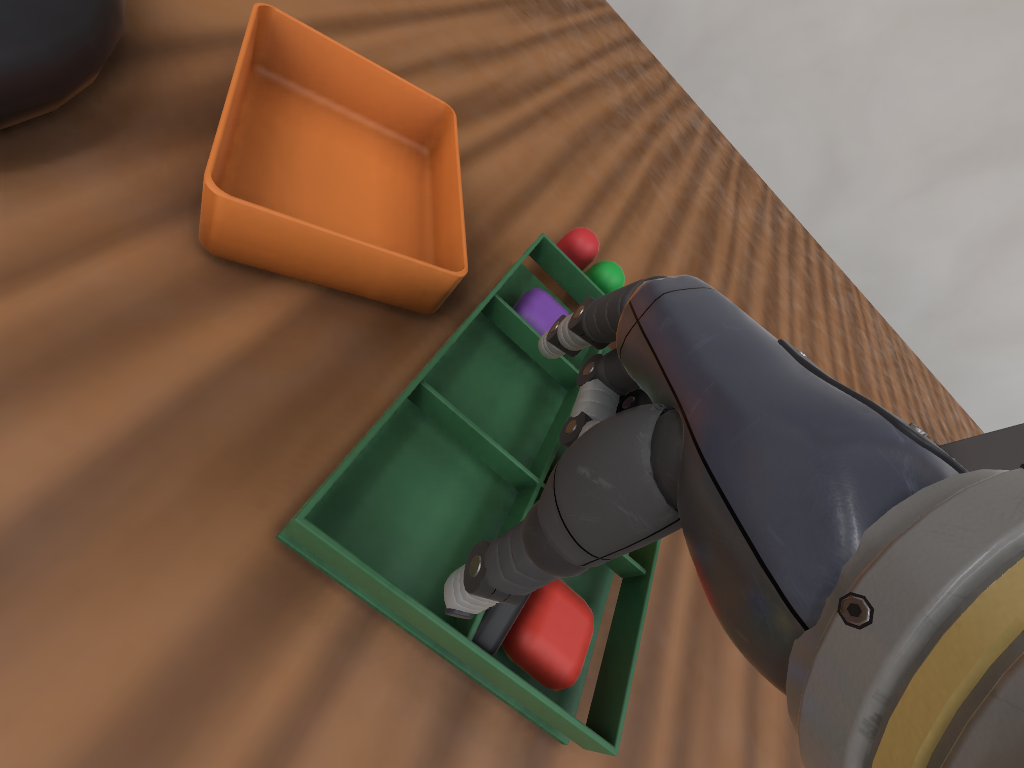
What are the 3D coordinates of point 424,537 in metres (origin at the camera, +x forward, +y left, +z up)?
(0.223, 0.043, -0.075)

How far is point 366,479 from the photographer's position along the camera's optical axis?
0.719ft

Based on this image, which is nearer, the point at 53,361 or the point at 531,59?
the point at 53,361

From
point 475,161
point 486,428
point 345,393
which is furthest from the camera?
point 475,161

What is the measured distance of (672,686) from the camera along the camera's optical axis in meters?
0.275

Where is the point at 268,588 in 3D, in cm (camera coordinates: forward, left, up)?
(18.3, 9.8, -8.2)

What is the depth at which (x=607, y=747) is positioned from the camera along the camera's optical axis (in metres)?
0.195

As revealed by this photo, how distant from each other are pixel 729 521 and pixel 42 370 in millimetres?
237

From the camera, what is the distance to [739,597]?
7.2cm

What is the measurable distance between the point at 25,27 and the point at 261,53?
126 mm

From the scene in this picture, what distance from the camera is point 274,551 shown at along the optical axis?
0.190 m

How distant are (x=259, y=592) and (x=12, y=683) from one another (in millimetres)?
67

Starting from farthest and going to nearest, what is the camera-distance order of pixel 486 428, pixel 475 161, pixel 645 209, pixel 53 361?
1. pixel 645 209
2. pixel 475 161
3. pixel 486 428
4. pixel 53 361

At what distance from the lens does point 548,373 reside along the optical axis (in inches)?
12.11

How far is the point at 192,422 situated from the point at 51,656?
8.6cm

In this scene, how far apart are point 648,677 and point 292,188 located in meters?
0.357

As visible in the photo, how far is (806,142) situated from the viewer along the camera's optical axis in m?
1.253

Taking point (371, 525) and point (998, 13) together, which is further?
point (998, 13)

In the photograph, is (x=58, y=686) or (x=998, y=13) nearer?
(x=58, y=686)

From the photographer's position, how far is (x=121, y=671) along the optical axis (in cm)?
15.1

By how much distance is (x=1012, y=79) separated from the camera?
104.0cm

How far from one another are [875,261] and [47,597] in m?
1.810

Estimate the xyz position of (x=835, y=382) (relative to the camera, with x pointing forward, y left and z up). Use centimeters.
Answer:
(8.6, -6.1, 0.0)
